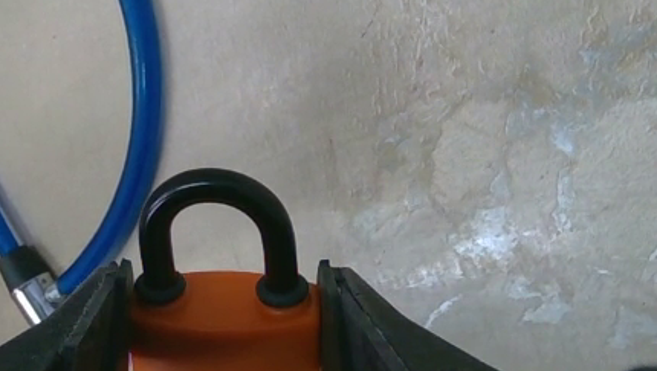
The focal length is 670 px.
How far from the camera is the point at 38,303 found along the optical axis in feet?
1.156

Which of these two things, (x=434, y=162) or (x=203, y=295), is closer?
(x=203, y=295)

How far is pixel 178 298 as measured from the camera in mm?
140

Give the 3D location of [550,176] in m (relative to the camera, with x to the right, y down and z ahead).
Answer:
(0.070, -0.003, 0.224)

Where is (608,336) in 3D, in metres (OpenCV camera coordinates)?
(0.091, 0.050, 0.235)

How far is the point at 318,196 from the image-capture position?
267 millimetres

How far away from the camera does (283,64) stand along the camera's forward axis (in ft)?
0.832

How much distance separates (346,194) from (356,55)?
2.15 inches

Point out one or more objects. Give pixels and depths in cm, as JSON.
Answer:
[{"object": "orange padlock", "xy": [228, 330], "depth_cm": 13.6}]

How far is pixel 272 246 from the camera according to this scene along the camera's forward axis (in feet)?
0.447

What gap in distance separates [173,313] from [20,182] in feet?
0.856

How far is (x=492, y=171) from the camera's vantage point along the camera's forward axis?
0.233 m

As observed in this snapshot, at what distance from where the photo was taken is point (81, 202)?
335 millimetres

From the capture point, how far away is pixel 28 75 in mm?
322

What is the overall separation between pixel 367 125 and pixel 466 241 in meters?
0.054

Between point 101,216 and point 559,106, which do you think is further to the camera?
point 101,216

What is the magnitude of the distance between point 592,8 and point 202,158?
16.2cm

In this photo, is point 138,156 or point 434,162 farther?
point 138,156
